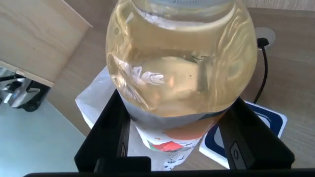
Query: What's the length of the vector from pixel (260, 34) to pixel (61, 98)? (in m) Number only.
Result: 0.618
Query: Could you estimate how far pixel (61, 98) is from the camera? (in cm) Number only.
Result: 56.5
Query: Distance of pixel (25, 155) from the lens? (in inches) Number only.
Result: 63.5
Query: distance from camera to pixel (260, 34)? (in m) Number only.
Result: 0.351
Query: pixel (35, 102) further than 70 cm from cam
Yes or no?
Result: yes
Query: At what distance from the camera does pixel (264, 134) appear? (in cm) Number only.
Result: 7.3
